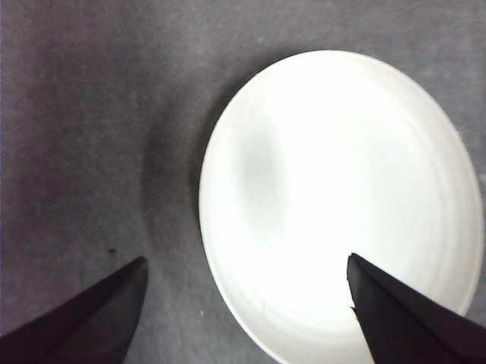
By my estimate, the white plate at pixel [334, 197] is twenty-four centimetres from the camera.
The left/right gap between the gripper fingers and the white plate at pixel [334, 197] measures six centimetres to the right.
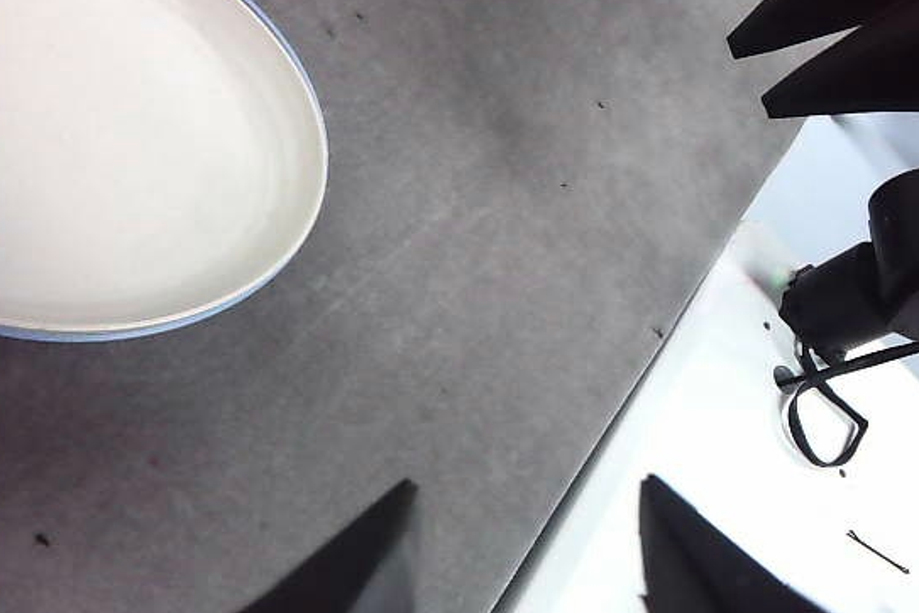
By my estimate, the white plate at pixel [121, 131] is thirty-one centimetres from the camera.
The left/right gap between the gripper fingers and the white plate at pixel [121, 131] measures seventeen centimetres to the left.
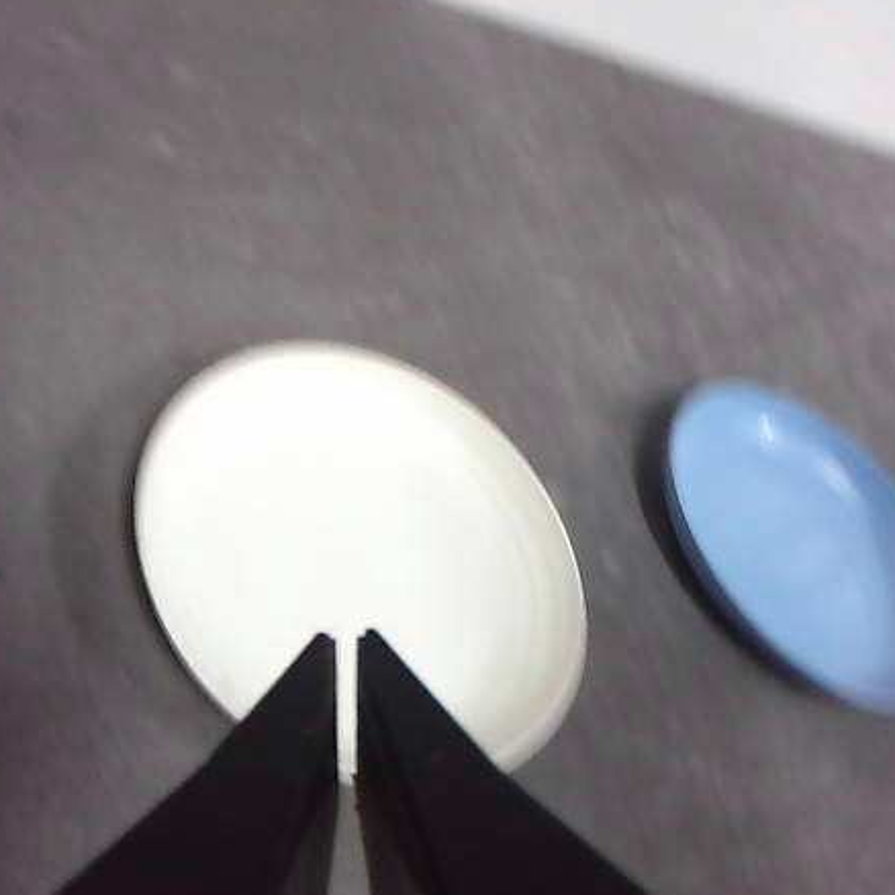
By my estimate, the white plate at pixel [356, 538] is forty-one centimetres from the camera.
